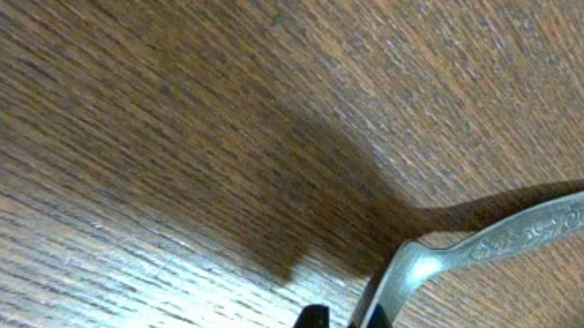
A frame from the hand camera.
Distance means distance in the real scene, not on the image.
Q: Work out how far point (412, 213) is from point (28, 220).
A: I get 6.8 centimeters.
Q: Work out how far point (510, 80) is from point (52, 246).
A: I get 8.6 centimeters.
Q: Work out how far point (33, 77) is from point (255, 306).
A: I get 5.6 centimeters.
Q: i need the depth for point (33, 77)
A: 7.3 centimeters from the camera.
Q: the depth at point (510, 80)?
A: About 10.1 centimeters from the camera.
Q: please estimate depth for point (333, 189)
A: Roughly 9.7 centimeters.
